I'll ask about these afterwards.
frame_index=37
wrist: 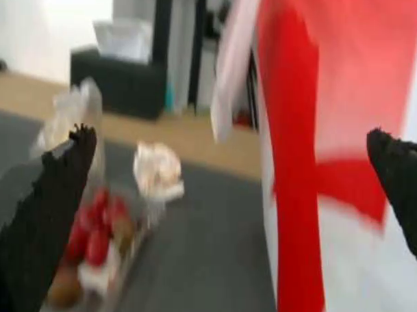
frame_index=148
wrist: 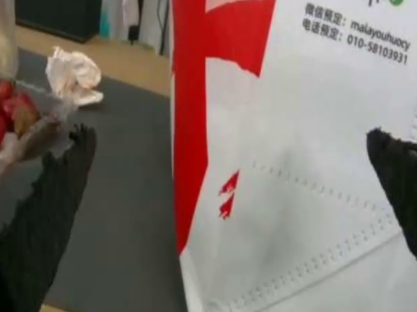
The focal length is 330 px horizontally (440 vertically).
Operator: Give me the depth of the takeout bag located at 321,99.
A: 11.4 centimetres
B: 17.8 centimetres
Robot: B
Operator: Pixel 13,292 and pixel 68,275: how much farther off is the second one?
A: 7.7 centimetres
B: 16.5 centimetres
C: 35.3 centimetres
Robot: B
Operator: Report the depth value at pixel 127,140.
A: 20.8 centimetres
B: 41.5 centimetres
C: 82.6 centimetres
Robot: B
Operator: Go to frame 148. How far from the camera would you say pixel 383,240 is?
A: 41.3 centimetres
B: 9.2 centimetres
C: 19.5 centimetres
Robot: C
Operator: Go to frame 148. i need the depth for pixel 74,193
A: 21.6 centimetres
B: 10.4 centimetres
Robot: B
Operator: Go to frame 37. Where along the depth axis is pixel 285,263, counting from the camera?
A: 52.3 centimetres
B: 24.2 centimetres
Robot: B
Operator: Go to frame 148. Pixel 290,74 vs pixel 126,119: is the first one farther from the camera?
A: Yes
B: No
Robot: B
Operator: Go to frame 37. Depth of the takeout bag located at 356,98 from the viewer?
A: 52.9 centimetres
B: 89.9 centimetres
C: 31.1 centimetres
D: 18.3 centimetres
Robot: D
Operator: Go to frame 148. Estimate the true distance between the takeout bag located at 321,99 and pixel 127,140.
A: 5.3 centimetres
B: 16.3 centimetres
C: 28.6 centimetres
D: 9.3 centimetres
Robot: C
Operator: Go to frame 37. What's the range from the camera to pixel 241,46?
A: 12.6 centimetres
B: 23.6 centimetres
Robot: B
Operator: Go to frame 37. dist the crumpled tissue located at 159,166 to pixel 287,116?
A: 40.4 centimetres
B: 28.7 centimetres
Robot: B
